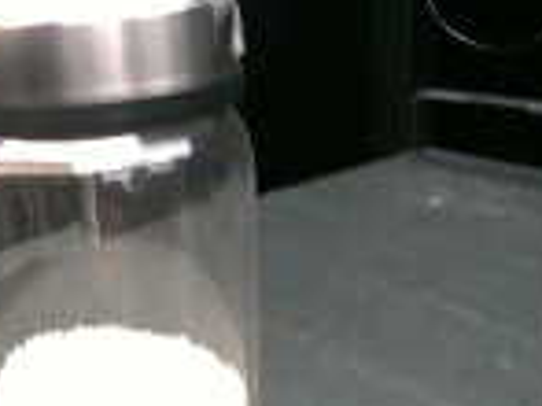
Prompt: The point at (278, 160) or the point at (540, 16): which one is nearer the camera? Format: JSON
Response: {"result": "point at (540, 16)"}

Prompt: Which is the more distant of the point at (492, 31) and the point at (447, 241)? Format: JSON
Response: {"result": "point at (492, 31)"}

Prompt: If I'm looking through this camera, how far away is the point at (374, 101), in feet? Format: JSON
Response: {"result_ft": 4.9}

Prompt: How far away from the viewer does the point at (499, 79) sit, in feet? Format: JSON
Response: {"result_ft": 4.7}

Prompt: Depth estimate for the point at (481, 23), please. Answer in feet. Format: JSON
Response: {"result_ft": 4.7}

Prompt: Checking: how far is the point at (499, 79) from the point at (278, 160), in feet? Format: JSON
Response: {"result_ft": 1.5}

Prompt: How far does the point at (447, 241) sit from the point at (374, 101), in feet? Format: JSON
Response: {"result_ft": 3.9}

